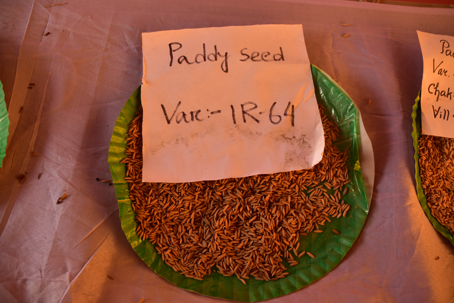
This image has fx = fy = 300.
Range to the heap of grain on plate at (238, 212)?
26.7 cm
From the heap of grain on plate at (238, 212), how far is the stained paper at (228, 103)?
10.2 cm
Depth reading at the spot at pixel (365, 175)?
28.3 cm
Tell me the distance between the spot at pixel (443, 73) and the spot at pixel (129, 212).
34.0 cm
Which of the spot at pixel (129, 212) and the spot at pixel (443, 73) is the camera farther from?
the spot at pixel (443, 73)
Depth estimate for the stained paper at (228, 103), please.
28.8 cm
